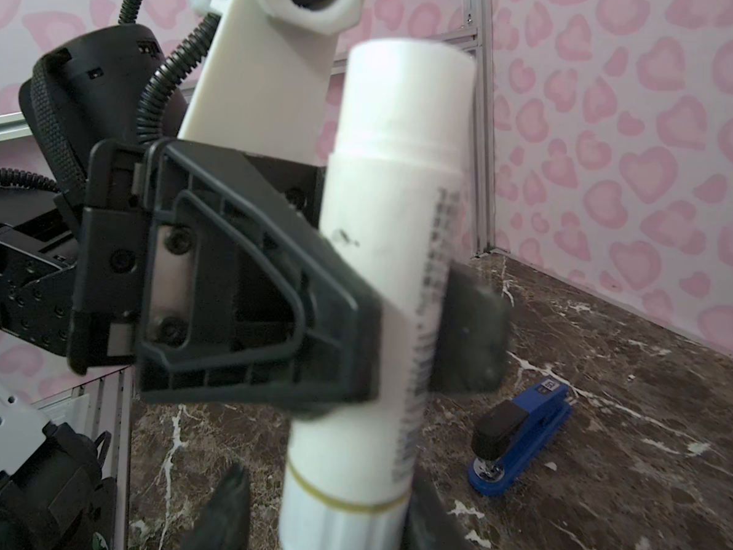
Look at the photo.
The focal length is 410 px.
(1) Left or right: where is the blue stapler relative to the jaws?
Solution: To grasp the blue stapler, the jaws have to slide right.
(2) Left or right: where is the white glue stick relative to the jaws?
Solution: To grasp the white glue stick, the jaws have to slide right.
(3) What distance along the pointing axis separates the jaws from the blue stapler? Answer in m.
Solution: Along where the gripper points, the separation between its tips and the blue stapler is 0.216m.
